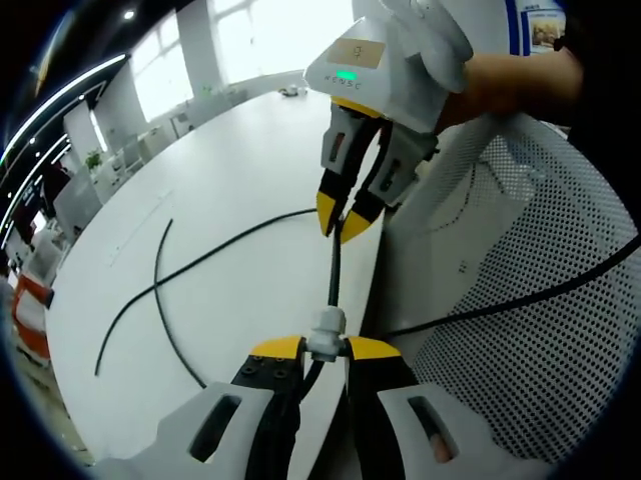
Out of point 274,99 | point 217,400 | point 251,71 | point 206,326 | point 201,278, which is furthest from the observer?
point 251,71

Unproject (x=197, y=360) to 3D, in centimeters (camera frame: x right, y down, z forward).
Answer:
(-15.5, 14.7, 19.8)

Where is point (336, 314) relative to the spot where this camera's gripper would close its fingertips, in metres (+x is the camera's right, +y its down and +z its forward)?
(0.004, -0.015, 0.008)

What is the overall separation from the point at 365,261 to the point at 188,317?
0.848ft

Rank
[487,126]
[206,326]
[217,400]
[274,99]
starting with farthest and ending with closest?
[274,99] > [206,326] > [487,126] > [217,400]

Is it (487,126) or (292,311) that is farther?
(292,311)

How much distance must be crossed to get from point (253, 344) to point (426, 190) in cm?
27.1

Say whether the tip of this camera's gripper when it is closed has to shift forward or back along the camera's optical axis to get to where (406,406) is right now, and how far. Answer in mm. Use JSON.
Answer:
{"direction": "back", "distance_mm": 70}

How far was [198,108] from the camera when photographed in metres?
1.10

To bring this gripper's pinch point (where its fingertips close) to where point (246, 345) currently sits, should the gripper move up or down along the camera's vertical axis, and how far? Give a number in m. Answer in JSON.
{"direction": "down", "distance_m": 0.061}

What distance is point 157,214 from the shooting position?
0.42 meters

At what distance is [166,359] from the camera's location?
0.20 meters

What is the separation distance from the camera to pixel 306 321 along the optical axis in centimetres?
23.1

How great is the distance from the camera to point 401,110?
0.07 meters

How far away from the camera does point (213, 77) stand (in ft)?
5.80

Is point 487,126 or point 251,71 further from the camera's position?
point 251,71

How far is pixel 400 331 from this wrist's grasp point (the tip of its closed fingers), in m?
0.12

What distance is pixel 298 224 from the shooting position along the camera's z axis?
33.7 centimetres

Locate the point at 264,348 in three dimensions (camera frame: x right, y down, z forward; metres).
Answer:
(-0.027, 0.050, 0.088)

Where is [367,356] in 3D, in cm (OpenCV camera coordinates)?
(1.9, 5.1, 8.2)

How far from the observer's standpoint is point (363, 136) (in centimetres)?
14.9

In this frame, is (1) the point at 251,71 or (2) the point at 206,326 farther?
(1) the point at 251,71

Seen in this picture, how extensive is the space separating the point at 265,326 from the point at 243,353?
43mm

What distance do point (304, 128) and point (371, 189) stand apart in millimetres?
618

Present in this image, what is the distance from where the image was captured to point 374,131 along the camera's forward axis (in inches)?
5.84

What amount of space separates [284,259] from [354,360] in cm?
22.4

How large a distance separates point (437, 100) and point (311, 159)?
1.443ft
